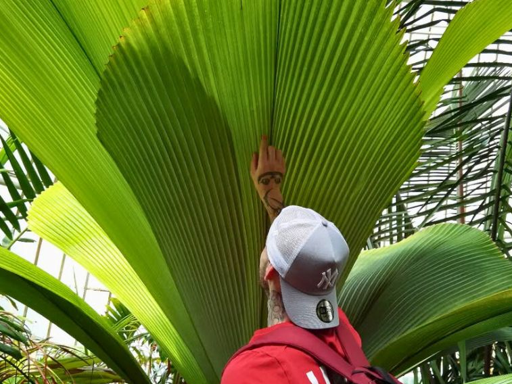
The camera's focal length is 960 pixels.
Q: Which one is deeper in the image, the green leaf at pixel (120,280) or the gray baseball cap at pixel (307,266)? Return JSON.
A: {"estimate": "green leaf"}
